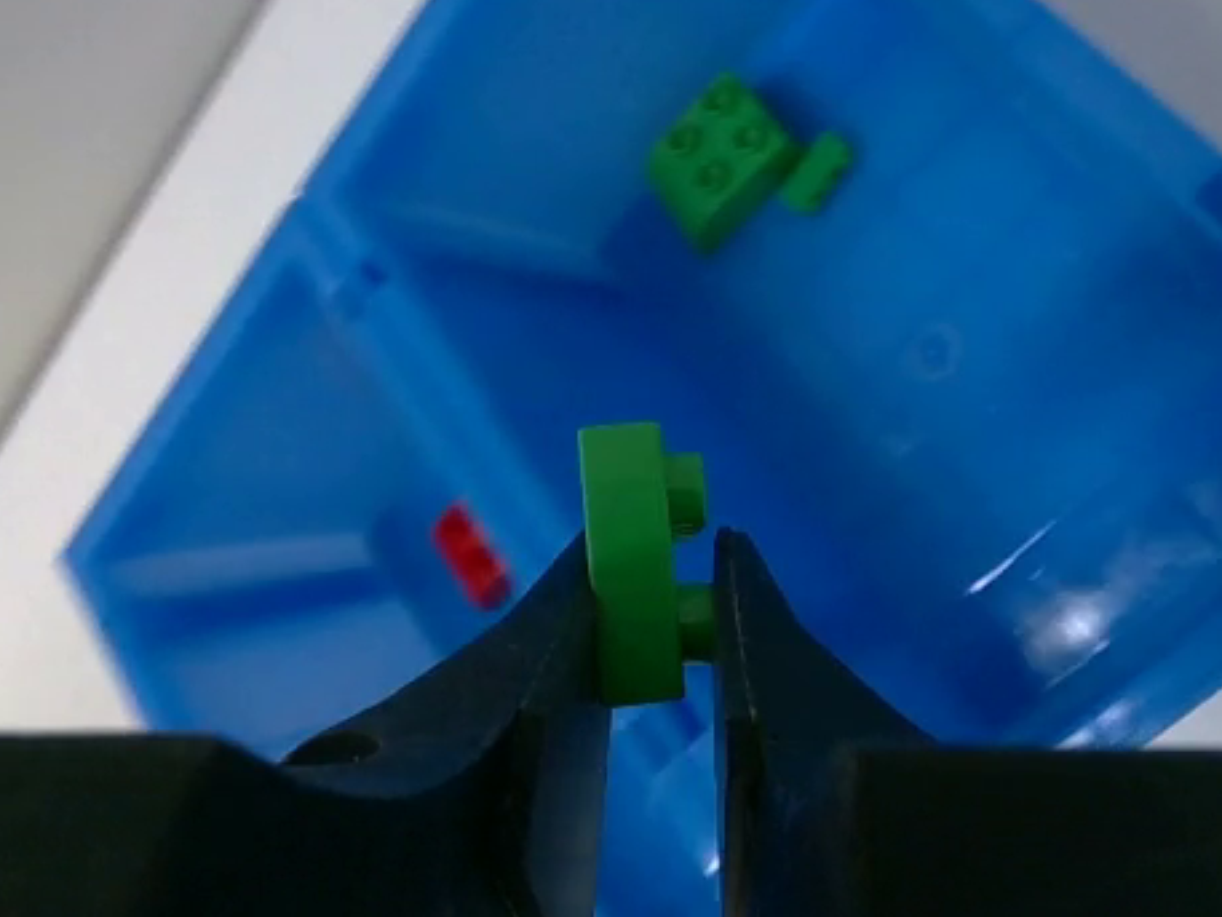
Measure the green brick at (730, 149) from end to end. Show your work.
Real span ≈ 4.4 cm
Opposite edges: (668, 212), (769, 111)
Span in pixels = √((769 − 668)² + (212 − 111)²) = 143 px
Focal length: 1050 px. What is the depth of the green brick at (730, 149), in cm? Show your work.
Distance = focal length × real span / span in pixels = 1050 × 4.4 / 143 = 32.3 cm
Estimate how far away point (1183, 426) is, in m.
0.271
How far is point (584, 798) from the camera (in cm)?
10.2
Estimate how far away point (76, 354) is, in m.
0.523
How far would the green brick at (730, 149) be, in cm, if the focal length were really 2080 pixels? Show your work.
Distance = focal length × real span / span in pixels = 2080 × 4.4 / 143 = 64.0 cm
